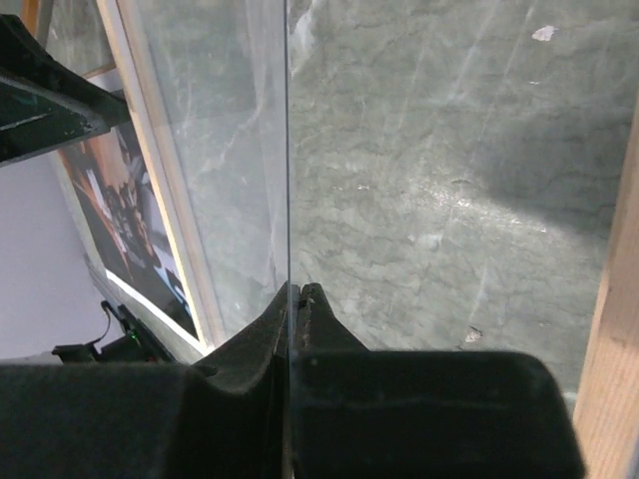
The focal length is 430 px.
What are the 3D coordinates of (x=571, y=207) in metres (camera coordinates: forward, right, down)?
(0.132, 0.077, -0.010)

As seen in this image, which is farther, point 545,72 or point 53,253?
point 53,253

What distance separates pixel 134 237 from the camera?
20.51 inches

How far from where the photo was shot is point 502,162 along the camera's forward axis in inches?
5.63

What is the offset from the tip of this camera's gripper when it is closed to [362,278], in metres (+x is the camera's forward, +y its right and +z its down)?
(0.074, 0.028, 0.002)

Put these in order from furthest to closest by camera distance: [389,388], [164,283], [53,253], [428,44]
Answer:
[53,253] → [164,283] → [428,44] → [389,388]

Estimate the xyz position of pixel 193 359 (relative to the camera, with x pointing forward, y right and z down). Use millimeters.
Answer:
(545, -159, 151)

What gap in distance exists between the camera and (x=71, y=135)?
313 mm

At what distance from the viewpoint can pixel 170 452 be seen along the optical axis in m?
0.031

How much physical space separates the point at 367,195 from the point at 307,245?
0.215ft

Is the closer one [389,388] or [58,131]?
[389,388]

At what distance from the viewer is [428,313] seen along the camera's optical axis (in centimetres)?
19.7

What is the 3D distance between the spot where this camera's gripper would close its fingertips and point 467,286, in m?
0.070

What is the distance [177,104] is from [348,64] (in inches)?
6.81

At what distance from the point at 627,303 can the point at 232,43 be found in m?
0.212

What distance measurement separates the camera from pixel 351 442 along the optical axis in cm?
3.0

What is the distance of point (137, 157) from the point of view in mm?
400

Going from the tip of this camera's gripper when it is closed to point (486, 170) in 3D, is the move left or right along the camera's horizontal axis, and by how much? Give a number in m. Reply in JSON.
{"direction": "right", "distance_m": 0.063}

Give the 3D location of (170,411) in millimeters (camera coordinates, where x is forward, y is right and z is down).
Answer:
(31, -11, 12)

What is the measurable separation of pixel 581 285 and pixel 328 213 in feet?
0.393

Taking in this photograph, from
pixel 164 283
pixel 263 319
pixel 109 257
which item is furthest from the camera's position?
pixel 109 257

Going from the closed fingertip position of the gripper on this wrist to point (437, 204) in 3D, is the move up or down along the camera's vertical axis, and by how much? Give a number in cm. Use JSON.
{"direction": "up", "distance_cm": 3.2}

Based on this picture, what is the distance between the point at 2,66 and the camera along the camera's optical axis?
31.4 centimetres

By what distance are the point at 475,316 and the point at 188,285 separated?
273mm

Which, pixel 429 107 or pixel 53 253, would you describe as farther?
pixel 53 253

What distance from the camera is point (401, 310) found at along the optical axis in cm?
21.0

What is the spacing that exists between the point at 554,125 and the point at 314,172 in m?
0.118
